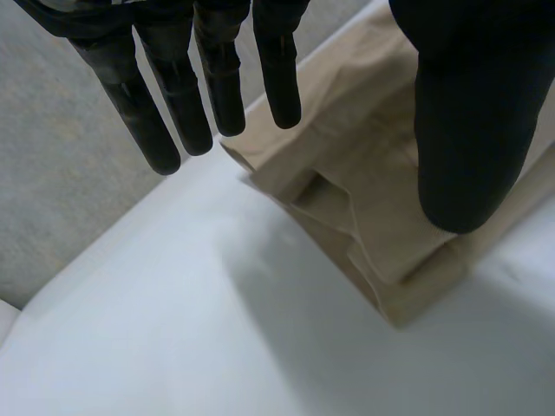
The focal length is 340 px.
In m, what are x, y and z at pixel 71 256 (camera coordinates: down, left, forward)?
(0.073, 0.335, 0.548)

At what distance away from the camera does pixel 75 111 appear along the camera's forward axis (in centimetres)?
49.1

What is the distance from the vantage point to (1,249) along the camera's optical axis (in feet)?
1.671

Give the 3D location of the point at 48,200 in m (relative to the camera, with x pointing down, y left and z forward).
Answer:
(-0.016, 0.349, 0.512)

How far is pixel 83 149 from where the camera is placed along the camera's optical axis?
0.510 m

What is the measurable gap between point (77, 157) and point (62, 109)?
7.0 centimetres

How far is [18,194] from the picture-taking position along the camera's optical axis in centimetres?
49.6

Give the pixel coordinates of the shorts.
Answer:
[364,199]

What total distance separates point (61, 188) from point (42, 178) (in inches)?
1.05

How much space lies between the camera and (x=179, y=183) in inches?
19.28

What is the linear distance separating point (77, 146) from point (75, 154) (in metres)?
0.014

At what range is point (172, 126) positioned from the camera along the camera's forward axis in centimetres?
54.5

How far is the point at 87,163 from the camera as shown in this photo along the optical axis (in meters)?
0.516

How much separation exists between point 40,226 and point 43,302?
5.05 inches

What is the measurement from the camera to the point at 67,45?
18.30 inches
